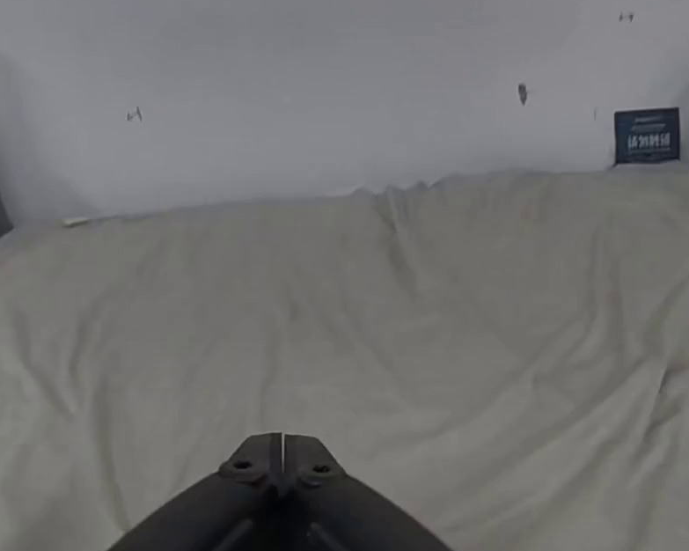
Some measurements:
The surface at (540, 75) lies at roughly 39.9 inches from the camera.
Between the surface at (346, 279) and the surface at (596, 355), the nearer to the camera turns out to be the surface at (596, 355).
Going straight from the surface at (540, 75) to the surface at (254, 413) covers 37.3 inches.
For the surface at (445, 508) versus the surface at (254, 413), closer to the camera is the surface at (445, 508).
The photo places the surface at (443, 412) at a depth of 17.8 inches.
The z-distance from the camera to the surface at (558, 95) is 40.4 inches.
